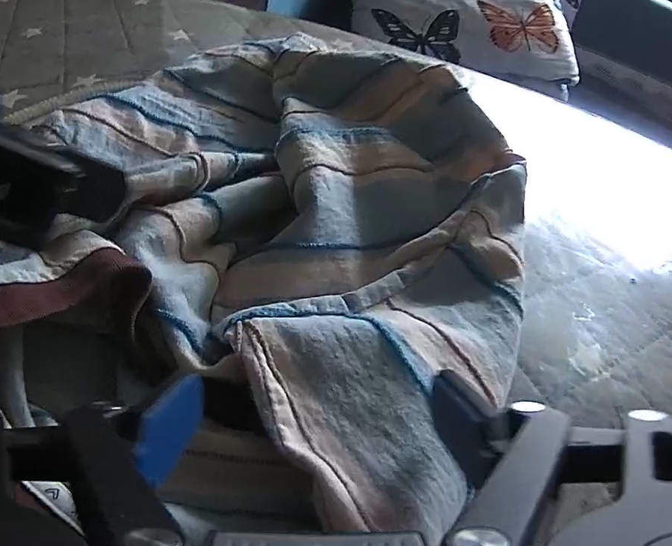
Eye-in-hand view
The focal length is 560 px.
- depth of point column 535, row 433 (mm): 85
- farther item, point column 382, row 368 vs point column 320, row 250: point column 320, row 250
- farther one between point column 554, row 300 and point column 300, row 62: point column 300, row 62
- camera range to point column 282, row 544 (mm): 58
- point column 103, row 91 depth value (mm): 350
